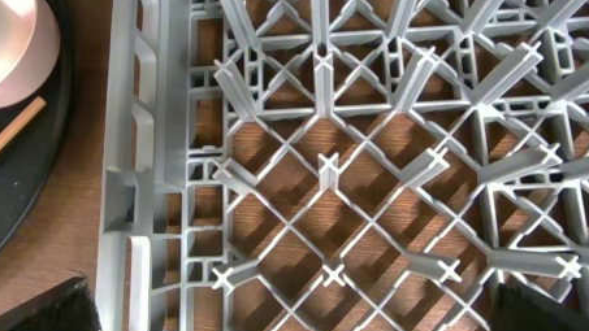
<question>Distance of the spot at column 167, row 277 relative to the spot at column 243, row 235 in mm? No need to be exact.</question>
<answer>~57 mm</answer>
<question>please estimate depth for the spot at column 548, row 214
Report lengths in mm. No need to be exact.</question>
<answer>~274 mm</answer>
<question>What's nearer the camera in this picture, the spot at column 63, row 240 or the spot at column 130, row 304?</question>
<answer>the spot at column 130, row 304</answer>
